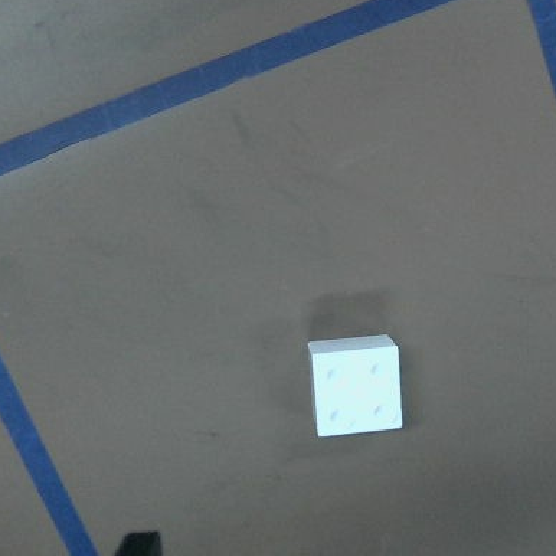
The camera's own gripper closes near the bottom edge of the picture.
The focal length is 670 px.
Input: how much further forward from the jaw tips to the white block
Use centimetres. Format: JSON
Output: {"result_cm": 8.5}
Input: Homework: given the wrist camera view, must the robot's hand move up or down to point directly at the white block? Format: JSON
Output: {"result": "up"}
